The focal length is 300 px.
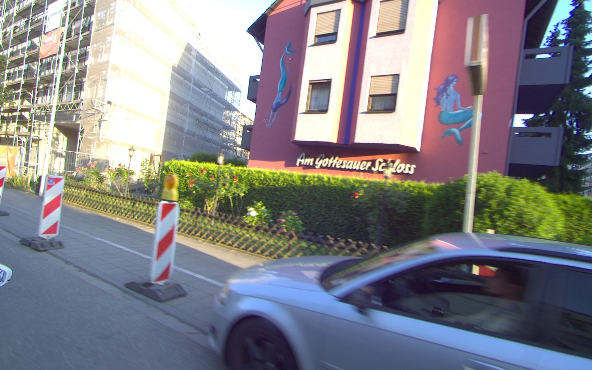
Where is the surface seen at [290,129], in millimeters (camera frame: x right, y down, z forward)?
(-340, -2935, 14615)

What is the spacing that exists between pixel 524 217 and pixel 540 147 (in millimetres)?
7293

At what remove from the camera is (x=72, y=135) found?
2429 cm

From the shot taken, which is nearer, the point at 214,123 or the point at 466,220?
the point at 466,220

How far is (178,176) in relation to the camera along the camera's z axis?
515 inches

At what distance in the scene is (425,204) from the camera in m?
7.93

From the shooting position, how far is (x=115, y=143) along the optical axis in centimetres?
1877

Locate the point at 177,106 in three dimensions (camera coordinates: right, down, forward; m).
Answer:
(-9.50, -6.60, 24.15)

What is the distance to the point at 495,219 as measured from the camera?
549 centimetres

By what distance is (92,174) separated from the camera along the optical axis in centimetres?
1393

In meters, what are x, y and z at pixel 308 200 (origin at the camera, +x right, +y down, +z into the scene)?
(0.35, 0.21, 9.62)

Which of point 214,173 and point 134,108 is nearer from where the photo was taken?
point 214,173

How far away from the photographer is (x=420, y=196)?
805 cm

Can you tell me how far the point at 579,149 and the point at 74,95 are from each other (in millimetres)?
27305

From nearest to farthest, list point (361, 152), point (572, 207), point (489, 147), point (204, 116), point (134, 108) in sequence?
1. point (572, 207)
2. point (489, 147)
3. point (361, 152)
4. point (134, 108)
5. point (204, 116)

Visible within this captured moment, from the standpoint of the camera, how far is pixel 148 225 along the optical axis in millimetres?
8914

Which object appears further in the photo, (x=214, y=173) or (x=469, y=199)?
(x=214, y=173)

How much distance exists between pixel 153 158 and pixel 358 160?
1603cm

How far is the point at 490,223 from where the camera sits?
18.1 ft

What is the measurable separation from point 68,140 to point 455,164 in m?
27.3

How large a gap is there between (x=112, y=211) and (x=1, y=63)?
25642 mm

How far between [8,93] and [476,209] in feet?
107

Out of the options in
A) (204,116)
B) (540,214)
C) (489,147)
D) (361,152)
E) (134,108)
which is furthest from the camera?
(204,116)
